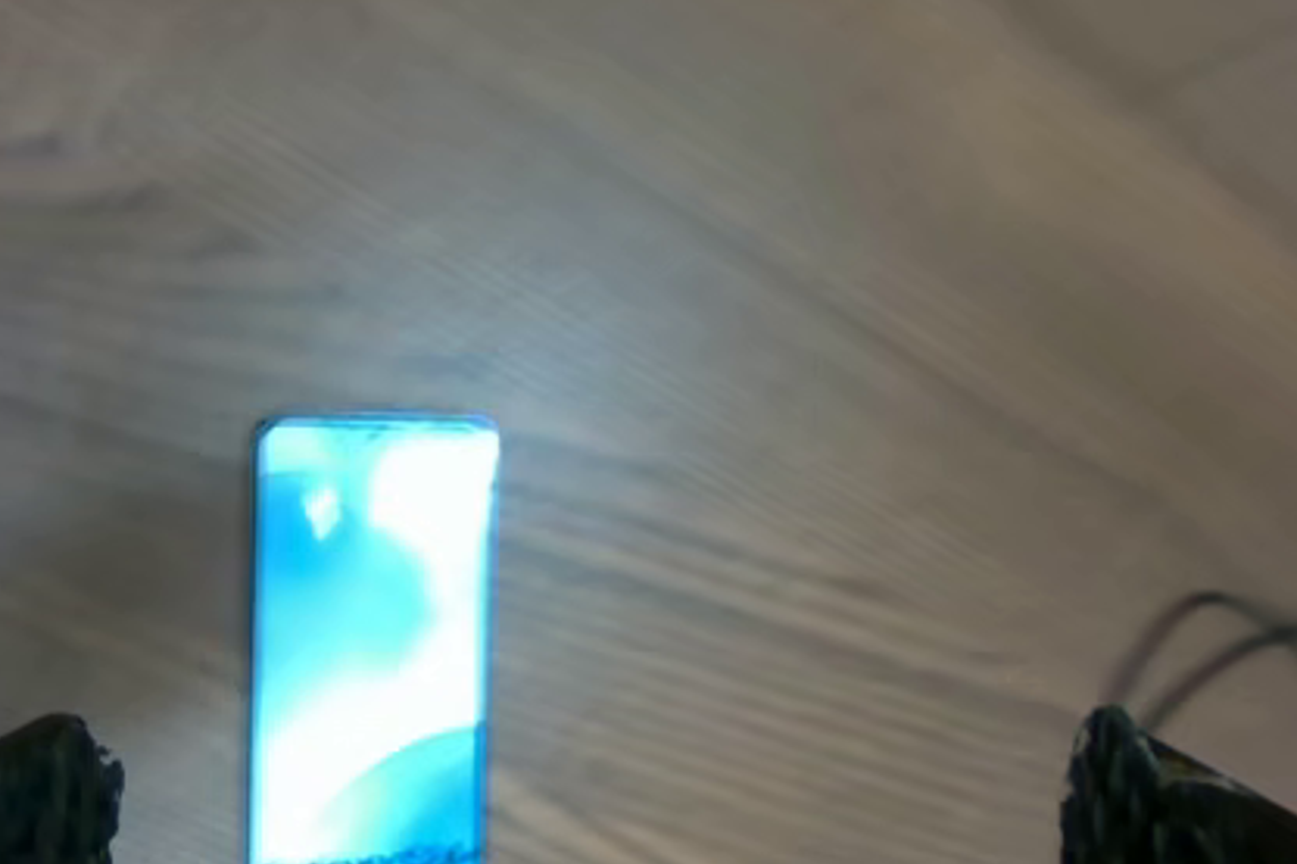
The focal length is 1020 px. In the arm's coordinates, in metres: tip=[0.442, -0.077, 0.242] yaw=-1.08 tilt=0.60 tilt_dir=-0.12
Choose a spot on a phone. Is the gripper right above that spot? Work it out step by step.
Phone: at (372, 481)
Spot straight below the gripper: (312, 538)
Error right in the image: about 0.018 m
Error up in the image: about 0.017 m
Image right, in the arm's axes = (cos(yaw), sin(yaw)) = (cos(-1.08), sin(-1.08)) = (0.471, -0.882)
Image up, in the arm's axes = (-sin(yaw), cos(yaw)) = (0.882, 0.471)
Move = error right * image right + error up * image up = 0.018 * (0.471, -0.882) + 0.017 * (0.882, 0.471) = (0.023, -0.008) m
Target = tip + move = (0.442, -0.077) + (0.023, -0.008) = (0.465, -0.085) m
Length of the move = sqrt(0.023^2 + (-0.008)^2) = 0.024 m
Lined up (within 0.02 m)? 0.024 >= 0.02, so no
